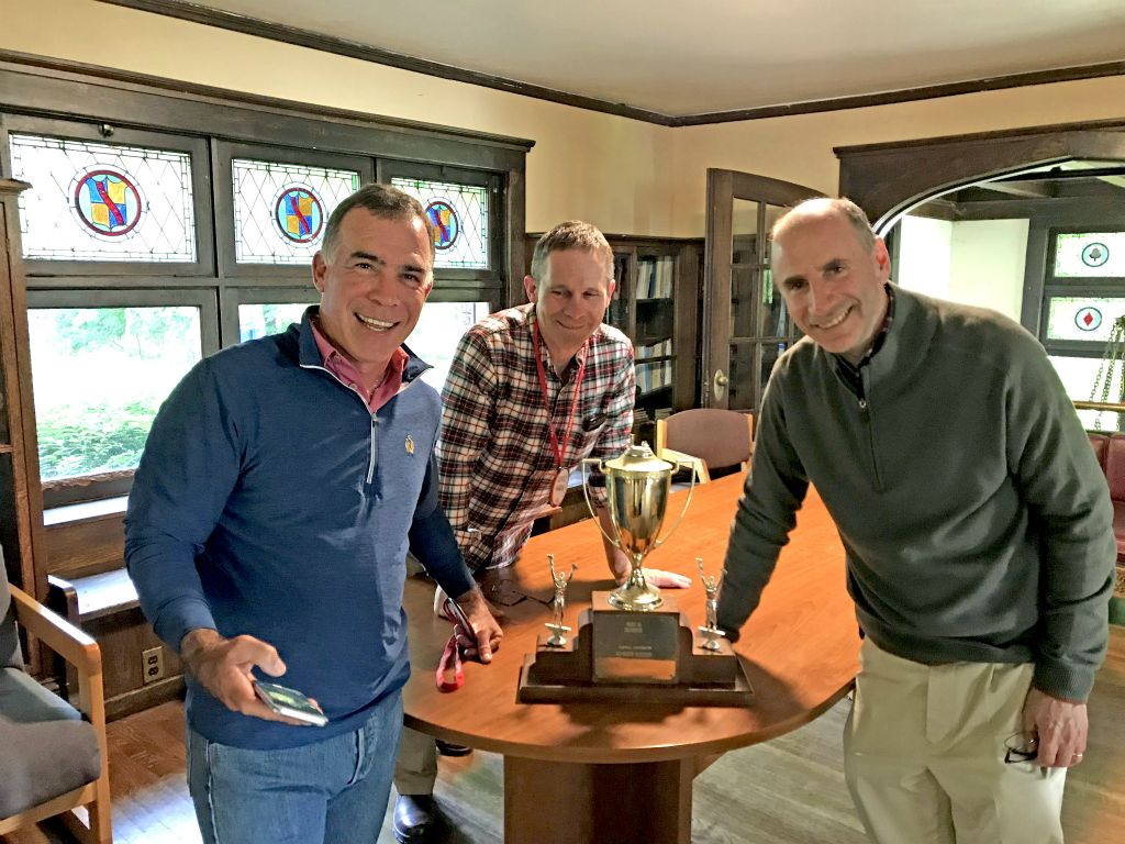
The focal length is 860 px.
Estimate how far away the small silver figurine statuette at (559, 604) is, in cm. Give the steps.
Endpoints: (552, 554), (551, 647)
Actual size ≈ 16.5 cm
Apparent size = √((552 - 551)² + (647 - 554)²) = 93 px
Depth = focal length × actual size / apparent size = 860 × 16.5 / 93 = 152.6 cm
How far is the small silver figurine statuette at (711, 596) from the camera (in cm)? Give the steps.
Endpoints: (700, 557), (710, 651)
Actual size ≈ 16.7 cm
Apparent size = √((710 - 700)² + (651 - 557)²) = 95 px
Depth = focal length × actual size / apparent size = 860 × 16.7 / 95 = 151.2 cm
